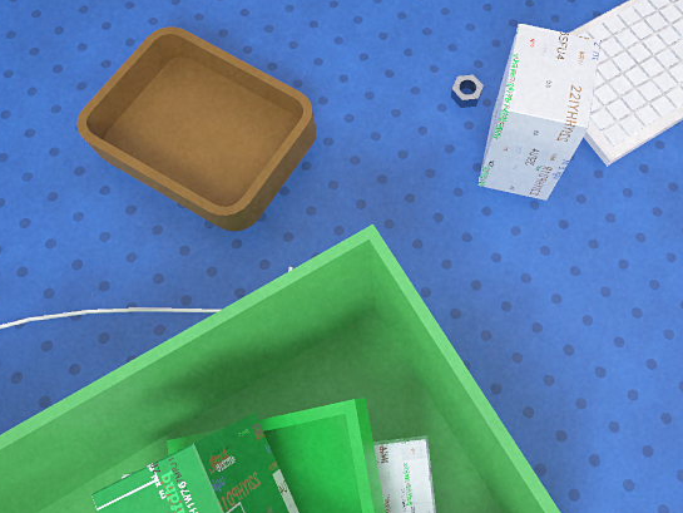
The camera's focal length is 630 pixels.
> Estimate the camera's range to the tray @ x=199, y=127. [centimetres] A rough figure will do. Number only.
58
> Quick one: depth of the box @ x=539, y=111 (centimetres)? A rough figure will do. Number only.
42
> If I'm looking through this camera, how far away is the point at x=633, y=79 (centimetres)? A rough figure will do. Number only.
55
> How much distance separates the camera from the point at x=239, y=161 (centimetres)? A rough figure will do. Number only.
57
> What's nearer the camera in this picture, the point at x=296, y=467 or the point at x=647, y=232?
point at x=296, y=467
